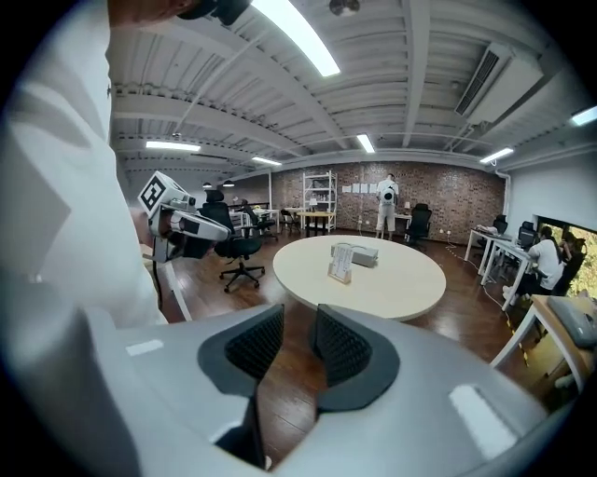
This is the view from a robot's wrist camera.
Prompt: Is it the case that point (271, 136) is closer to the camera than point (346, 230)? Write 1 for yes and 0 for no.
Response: 1

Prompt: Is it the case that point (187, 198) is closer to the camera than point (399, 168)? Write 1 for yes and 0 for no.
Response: 1

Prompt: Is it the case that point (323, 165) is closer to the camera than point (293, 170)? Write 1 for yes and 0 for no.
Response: 1

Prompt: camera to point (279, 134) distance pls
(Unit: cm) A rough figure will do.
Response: ~342cm

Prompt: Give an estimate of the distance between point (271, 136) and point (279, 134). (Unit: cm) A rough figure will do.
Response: ~31cm

